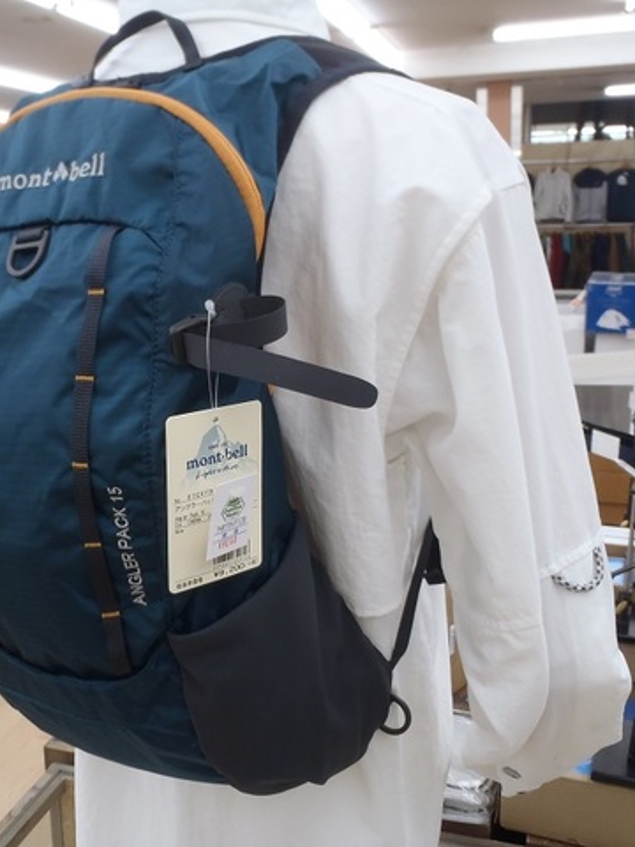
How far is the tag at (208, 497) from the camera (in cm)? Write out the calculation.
Endpoints: (214, 407), (214, 583)
Real span ≈ 10.8 cm
Span in the image = 583 - 407 = 176 px
Focal length ≈ 910 px
Depth = focal length * real span / span in the image = 910 * 10.8 / 176 = 55.8 cm
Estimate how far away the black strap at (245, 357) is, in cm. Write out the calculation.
Endpoints: (170, 339), (376, 389)
Real span ≈ 12.8 cm
Span in the image = sqrt((376 - 170)^2 + (389 - 339)^2) = 212 px
Depth = focal length * real span / span in the image = 910 * 12.8 / 212 = 54.9 cm
